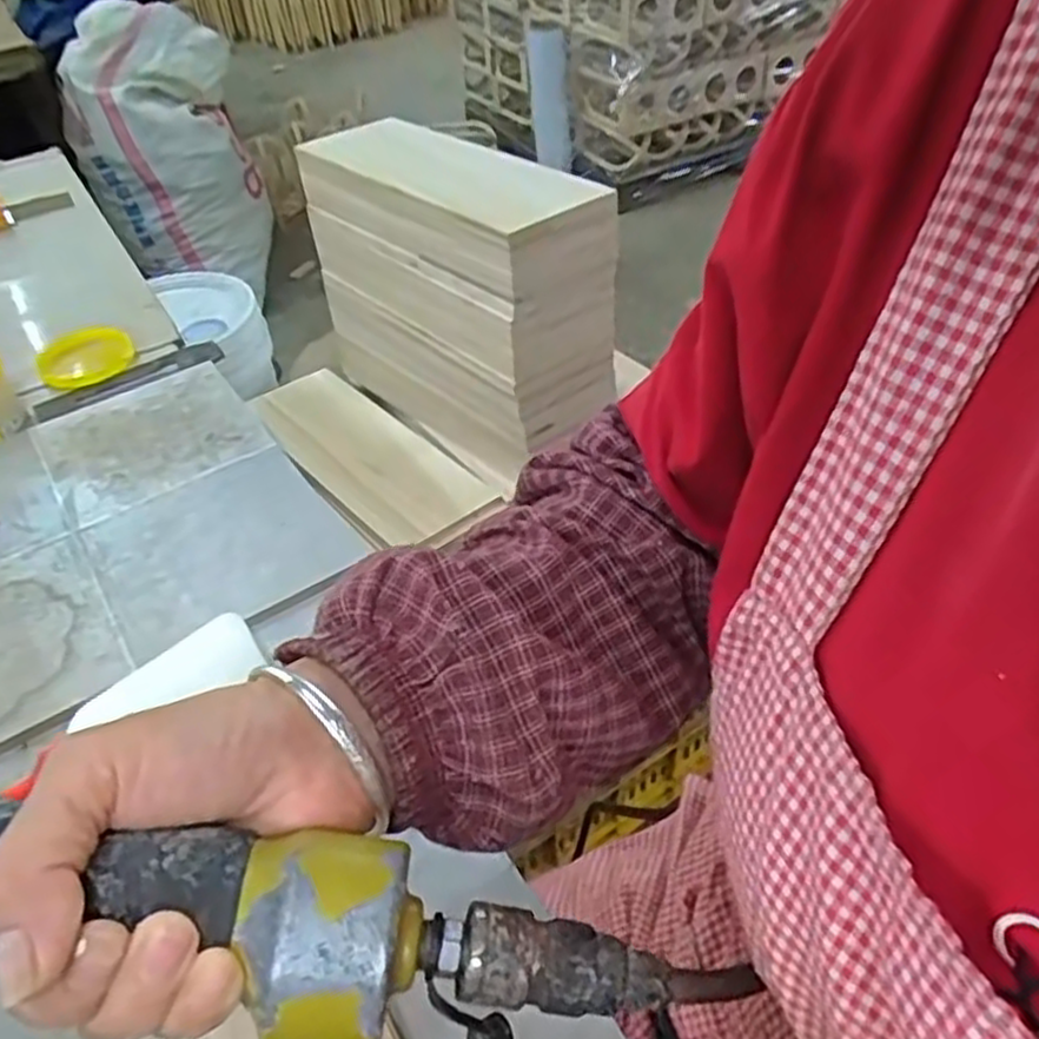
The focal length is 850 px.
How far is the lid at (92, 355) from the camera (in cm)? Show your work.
Edge pixels: (38, 373), (133, 341)
True size ≈ 8.7 cm
Apparent size = √((133 − 38)² + (373 − 341)²) = 100 px
Depth = focal length × true size / apparent size = 850 × 8.7 / 100 = 73.9 cm
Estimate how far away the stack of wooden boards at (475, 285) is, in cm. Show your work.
Edge pixels: (492, 150), (492, 485)
True size ≈ 28.0 cm
Apparent size = 485 − 150 = 335 px
Depth = focal length × true size / apparent size = 850 × 28.0 / 335 = 71.0 cm
